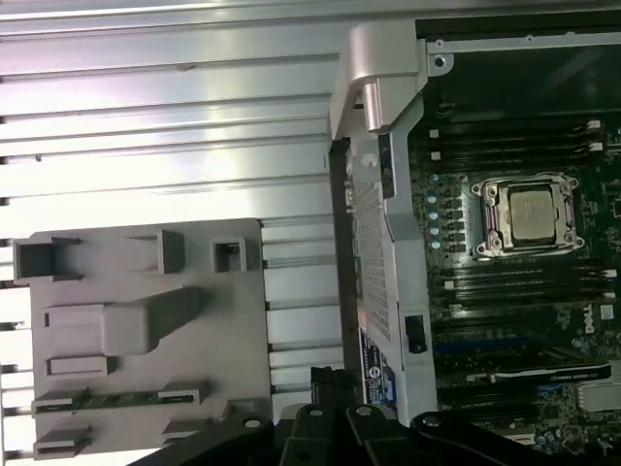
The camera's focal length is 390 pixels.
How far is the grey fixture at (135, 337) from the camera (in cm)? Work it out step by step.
Real size ~ 21.8 cm
Edge pixels: (32, 346), (267, 326)
Size in the image = sqrt((267 - 32)**2 + (346 - 326)**2) = 236 px
Distance from the camera = focal length * real size / size in the image = 390 * 21.8 / 236 = 36.0 cm
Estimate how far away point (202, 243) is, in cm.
36.1
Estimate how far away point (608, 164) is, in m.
0.361
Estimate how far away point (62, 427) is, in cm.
34.8
